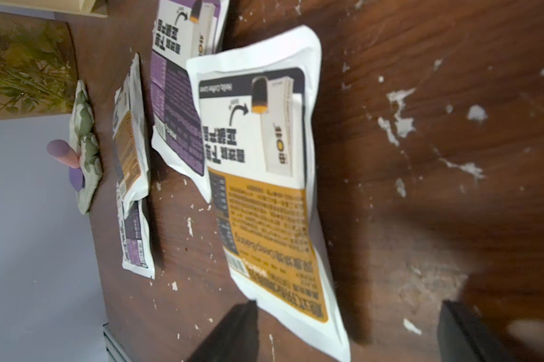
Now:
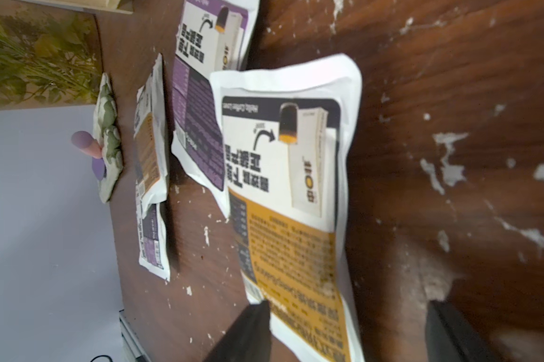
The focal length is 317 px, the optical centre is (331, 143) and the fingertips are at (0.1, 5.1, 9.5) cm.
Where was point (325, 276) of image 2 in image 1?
[298, 231]
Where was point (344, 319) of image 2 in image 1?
[317, 270]
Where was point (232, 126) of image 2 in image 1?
[209, 107]
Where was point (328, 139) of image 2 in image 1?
[295, 103]
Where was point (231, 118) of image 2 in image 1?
[208, 99]
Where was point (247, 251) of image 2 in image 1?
[228, 223]
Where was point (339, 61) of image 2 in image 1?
[302, 32]
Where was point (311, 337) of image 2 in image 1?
[290, 295]
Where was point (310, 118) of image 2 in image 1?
[278, 86]
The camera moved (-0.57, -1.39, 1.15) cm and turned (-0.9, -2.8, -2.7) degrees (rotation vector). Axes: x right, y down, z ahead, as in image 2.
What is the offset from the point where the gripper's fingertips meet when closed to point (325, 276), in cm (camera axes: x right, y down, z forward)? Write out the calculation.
Same point in image 1: (298, 231)
Lens distortion: small
With the camera's turn undone = (298, 231) rotated by (0.9, 2.8, 2.7) degrees = (310, 224)
Parallax in y = 224 - 276 = -52 px
Pixels from centre = 224 - 143 = 81 px
Depth = (focal length * move down - pixels from centre * move ahead) / parallax = (317 * (-1.39) - 81 * 1.15) / (-52) = (-440.63 - 93.15) / (-52) = -533.78 / (-52) = 10.3 cm
Right of the camera ~ -0.2 cm
Down from the camera ~ 4.1 cm
Offset = (right, down, depth) - fingertips = (-0.2, 4.1, 10.3) - (0.1, 5.1, 9.5) = (-0.3, -1.0, 0.8) cm
Would the fingertips close on that exact spot? maybe
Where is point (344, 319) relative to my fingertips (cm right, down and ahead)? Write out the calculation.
Same point in image 1: (317, 270)
Lens distortion: small
With the camera's turn undone = (317, 270) rotated by (0.9, 2.8, 2.7) degrees = (327, 264)
Parallax in y = 264 - 319 = -55 px
Pixels from centre = 264 - 143 = 121 px
Depth = (focal length * move down - pixels from centre * move ahead) / parallax = (317 * (-1.39) - 121 * 1.15) / (-55) = (-440.63 - 139.15) / (-55) = -579.78 / (-55) = 10.5 cm
Right of the camera ~ 0.4 cm
Down from the camera ~ 5.5 cm
Offset = (right, down, depth) - fingertips = (0.4, 5.5, 10.5) - (0.1, 5.1, 9.5) = (0.3, 0.4, 1.0) cm
Would the fingertips close on that exact spot? maybe
